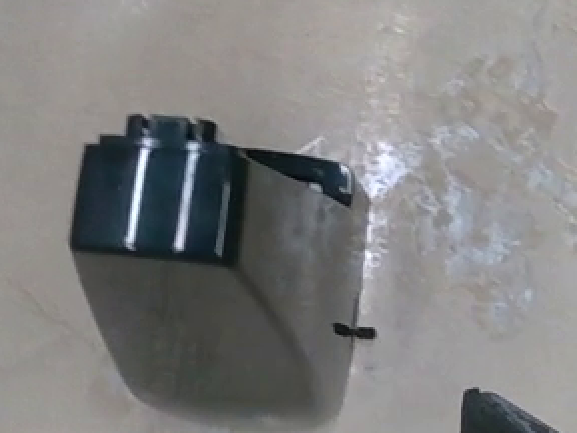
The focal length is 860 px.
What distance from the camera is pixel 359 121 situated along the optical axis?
39.4 cm

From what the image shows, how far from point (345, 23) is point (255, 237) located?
229mm

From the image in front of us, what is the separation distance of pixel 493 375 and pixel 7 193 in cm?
23.5

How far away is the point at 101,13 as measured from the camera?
41.4cm

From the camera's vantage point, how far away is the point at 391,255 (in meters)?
0.380

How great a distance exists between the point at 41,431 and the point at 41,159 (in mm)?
125

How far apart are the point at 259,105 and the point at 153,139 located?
8.39 inches

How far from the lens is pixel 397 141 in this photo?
0.390 meters

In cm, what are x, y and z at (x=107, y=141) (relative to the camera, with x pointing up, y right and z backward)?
(1.7, -4.1, -19.3)

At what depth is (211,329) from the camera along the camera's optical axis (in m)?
0.228

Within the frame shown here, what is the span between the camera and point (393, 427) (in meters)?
0.365

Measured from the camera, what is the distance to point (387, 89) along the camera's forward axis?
1.298ft

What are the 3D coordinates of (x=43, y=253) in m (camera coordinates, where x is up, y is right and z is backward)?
(-0.017, -0.113, -0.391)

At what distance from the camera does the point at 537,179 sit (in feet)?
1.255

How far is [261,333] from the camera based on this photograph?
22.9 cm

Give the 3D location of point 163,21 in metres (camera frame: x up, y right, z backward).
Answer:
(0.091, -0.060, -0.411)
